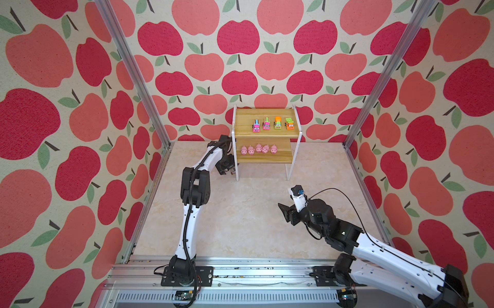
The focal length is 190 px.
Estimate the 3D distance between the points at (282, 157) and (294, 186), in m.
0.291
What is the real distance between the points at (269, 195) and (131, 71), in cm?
90.0
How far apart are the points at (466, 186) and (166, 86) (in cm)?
124.8
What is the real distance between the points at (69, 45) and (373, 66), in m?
1.197
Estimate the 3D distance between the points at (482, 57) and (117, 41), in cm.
125.5
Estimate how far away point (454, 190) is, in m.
0.618
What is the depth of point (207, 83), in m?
0.970
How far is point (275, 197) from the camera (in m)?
0.987
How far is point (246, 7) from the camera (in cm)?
74.9
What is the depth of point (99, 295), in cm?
72.0
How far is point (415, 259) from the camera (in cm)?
46.3
